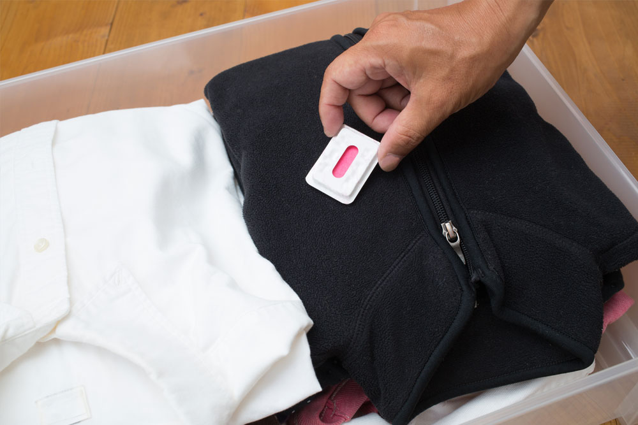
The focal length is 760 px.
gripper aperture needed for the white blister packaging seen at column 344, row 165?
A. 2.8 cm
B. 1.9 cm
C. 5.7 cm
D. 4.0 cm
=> D
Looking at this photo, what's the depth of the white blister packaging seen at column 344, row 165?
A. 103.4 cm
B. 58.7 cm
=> B
